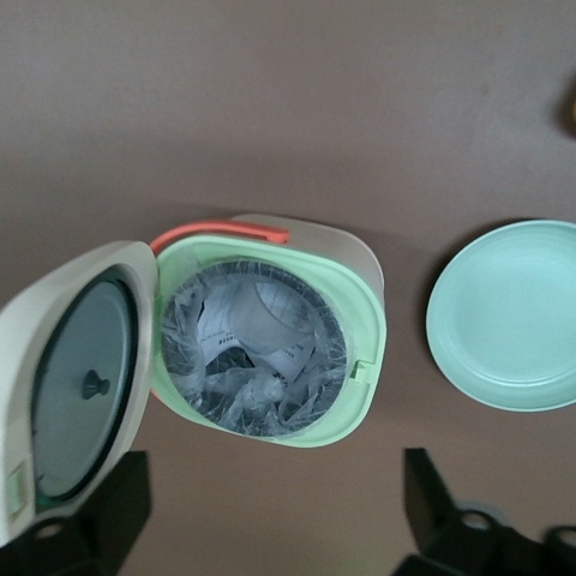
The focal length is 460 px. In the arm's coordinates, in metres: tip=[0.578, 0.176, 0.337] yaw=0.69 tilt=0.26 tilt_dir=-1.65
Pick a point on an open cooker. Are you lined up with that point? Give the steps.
Open cooker: pixel (359, 299)
Going straight down, the gripper lands at: (343, 289)
Gap right in the image ~ 0.011 m
Gap up in the image ~ -0.008 m
Image right, in the arm's axes = (cos(yaw), sin(yaw)) = (cos(0.69), sin(0.69)) = (0.771, 0.637)
Image up, in the arm's axes = (-sin(yaw), cos(yaw)) = (-0.637, 0.771)
Move = gap right * image right + gap up * image up = 0.011 * (0.771, 0.637) + (-0.008) * (-0.637, 0.771) = (0.014, 0.001) m
Target = tip + move = (0.578, 0.176) + (0.014, 0.001) = (0.592, 0.177) m
Length of the move = sqrt(0.014**2 + 0.001**2) = 0.014 m
Lined up (within 0.02 m)? 0.014 < 0.02, so yes
